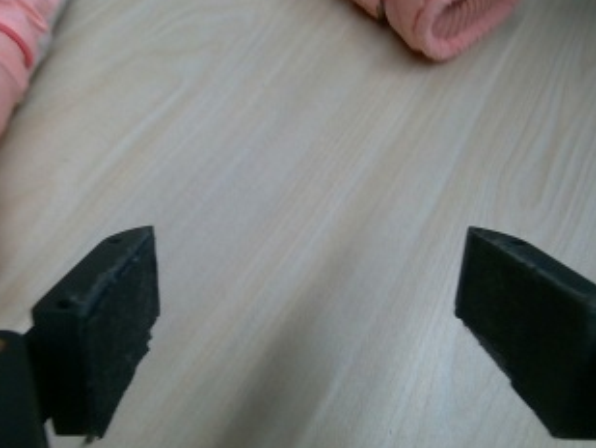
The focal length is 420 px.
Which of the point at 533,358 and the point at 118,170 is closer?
the point at 533,358

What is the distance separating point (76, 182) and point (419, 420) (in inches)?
5.96

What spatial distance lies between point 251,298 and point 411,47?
0.491ft

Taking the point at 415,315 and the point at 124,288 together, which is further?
the point at 415,315

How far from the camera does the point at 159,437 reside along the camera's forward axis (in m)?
0.12

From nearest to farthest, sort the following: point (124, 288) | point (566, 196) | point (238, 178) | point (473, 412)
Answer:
point (124, 288) < point (473, 412) < point (238, 178) < point (566, 196)

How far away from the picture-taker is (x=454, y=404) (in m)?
0.14

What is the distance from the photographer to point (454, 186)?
0.19 meters

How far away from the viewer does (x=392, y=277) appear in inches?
6.36

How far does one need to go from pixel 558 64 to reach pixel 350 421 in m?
0.22

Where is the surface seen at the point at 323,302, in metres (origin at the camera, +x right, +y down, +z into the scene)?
(0.009, 0.028, 0.153)

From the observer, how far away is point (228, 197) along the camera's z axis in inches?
6.53

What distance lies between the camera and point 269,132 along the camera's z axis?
18.4cm

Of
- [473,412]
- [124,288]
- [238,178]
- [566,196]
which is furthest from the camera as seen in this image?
[566,196]

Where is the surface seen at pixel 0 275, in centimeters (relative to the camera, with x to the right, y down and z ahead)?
(-10.3, 1.8, 13.8)

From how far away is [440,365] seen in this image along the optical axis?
14.9 centimetres

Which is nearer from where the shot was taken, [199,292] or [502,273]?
[502,273]

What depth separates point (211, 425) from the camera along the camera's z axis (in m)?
0.13

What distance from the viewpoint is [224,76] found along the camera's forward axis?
0.639 ft

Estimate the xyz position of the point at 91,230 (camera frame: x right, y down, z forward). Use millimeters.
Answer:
(-77, 2, 151)

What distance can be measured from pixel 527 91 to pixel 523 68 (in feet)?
0.06

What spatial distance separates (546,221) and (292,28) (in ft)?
0.50

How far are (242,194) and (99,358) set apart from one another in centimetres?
10.8
